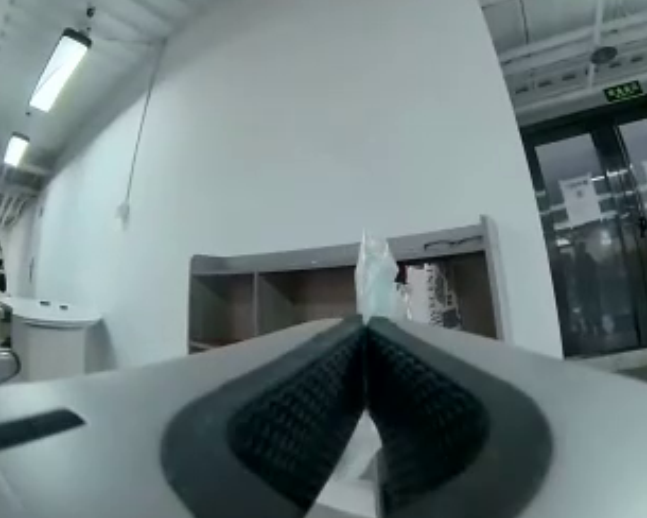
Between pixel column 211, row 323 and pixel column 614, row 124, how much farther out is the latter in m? 1.05
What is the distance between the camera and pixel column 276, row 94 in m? 1.07
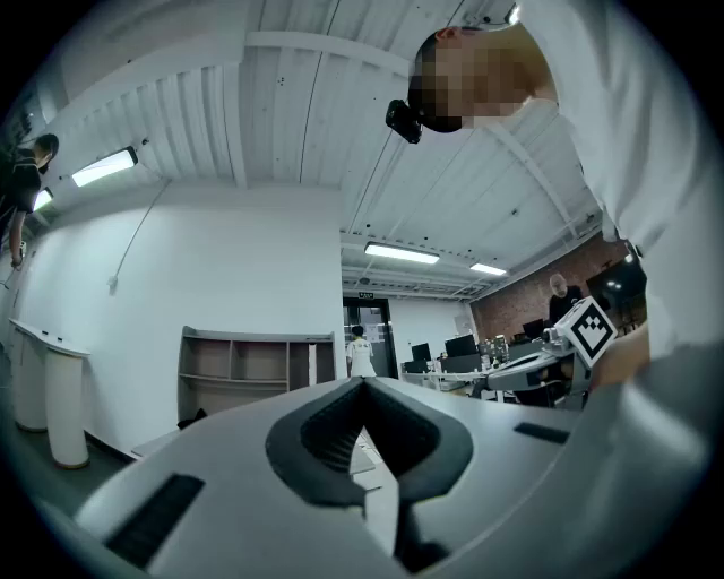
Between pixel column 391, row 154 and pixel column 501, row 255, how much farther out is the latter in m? 1.75
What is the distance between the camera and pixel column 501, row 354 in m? 1.83
